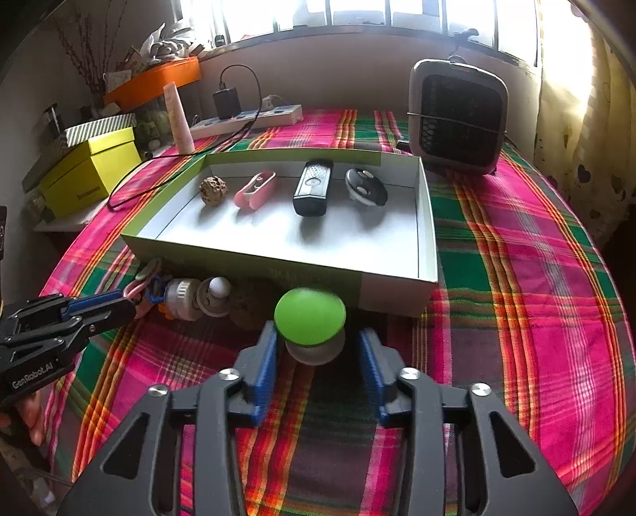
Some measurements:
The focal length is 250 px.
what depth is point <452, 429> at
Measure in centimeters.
9.0 cm
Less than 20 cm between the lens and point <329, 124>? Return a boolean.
False
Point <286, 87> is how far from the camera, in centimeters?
49.8 cm
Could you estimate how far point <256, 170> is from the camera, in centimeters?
25.4 cm
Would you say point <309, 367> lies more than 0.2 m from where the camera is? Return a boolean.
False
